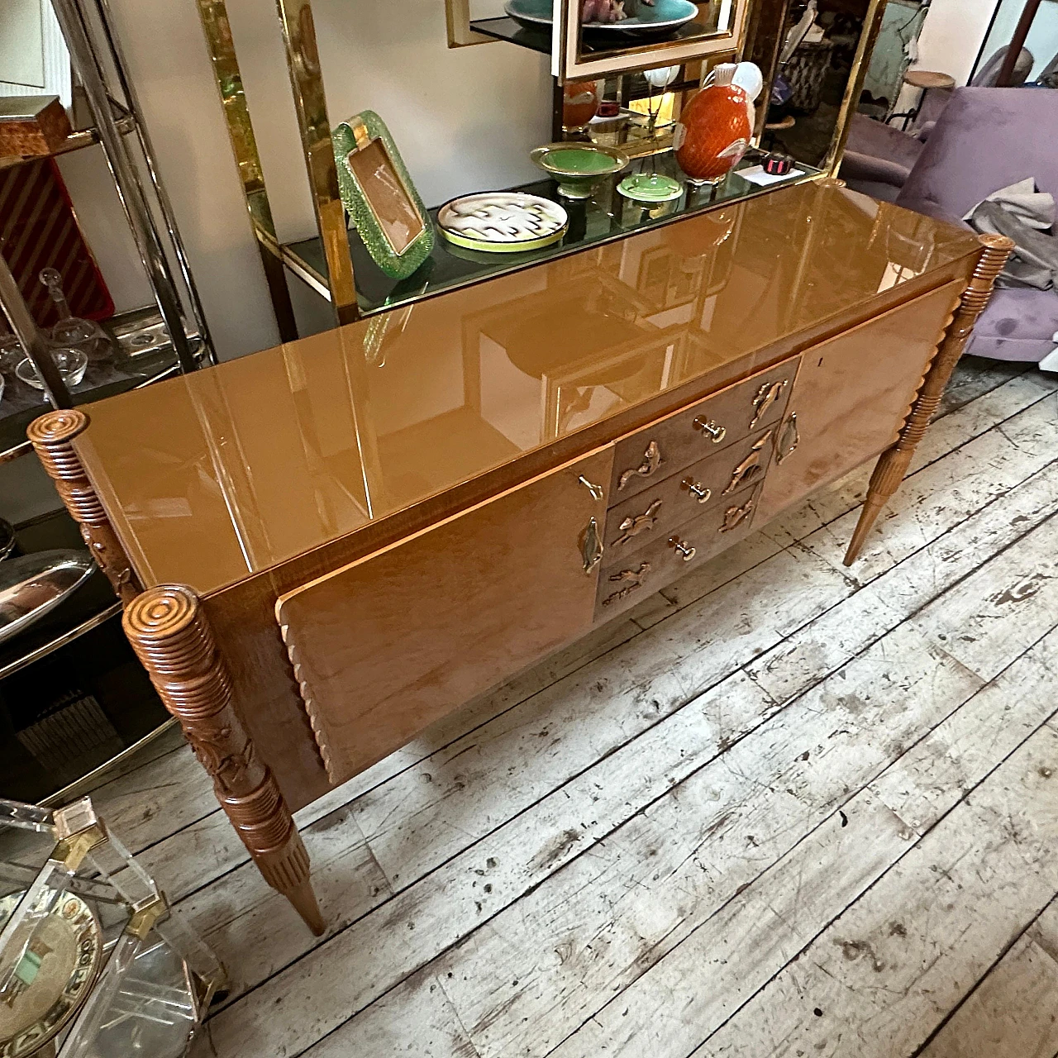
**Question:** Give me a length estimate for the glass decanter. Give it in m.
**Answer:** 0.20

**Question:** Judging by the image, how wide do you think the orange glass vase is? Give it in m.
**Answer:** 0.17

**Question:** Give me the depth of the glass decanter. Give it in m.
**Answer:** 2.08

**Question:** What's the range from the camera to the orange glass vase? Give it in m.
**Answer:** 2.33

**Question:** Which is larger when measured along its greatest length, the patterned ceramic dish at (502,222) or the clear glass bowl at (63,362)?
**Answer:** patterned ceramic dish

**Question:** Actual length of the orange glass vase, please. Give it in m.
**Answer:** 0.29

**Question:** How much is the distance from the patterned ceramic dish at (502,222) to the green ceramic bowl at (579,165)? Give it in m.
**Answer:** 0.30

